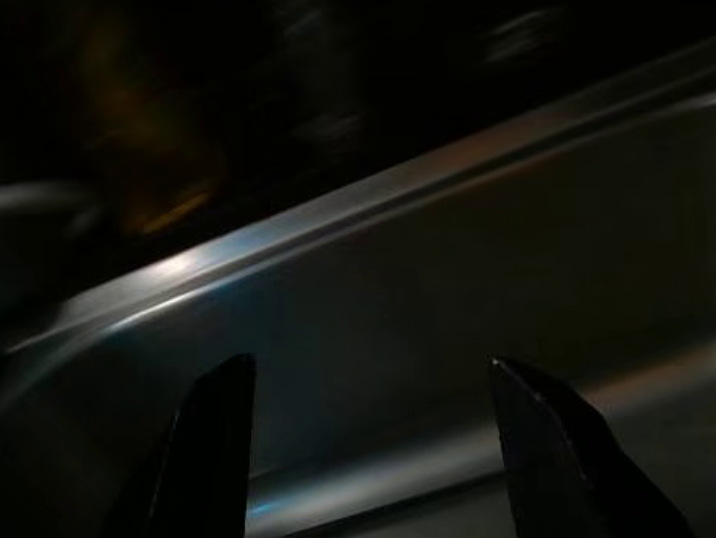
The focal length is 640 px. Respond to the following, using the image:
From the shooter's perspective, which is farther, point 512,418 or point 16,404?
point 16,404

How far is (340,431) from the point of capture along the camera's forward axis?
41.8cm

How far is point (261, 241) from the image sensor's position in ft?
1.180

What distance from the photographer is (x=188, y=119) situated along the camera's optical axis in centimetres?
39.3

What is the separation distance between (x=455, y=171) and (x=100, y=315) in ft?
0.716

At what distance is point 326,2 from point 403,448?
27.6 cm

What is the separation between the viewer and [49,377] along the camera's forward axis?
0.359m

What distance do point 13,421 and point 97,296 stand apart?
0.082 m

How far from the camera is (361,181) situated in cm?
35.6

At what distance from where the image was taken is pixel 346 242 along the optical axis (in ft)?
1.176

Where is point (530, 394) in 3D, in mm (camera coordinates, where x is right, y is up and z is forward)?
(25, -18, 96)

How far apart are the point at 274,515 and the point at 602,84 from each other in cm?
32.5

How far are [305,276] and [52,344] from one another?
153mm

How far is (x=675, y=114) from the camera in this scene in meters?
0.328

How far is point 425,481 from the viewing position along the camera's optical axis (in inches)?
15.99

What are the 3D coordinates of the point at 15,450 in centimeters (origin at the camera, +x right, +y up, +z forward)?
(-18.8, -9.9, 33.8)

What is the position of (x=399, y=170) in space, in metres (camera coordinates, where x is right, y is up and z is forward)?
(0.022, 0.054, 0.352)

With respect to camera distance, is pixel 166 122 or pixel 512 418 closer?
pixel 512 418

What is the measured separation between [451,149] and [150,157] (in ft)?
0.585

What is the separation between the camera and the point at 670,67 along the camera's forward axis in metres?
0.326
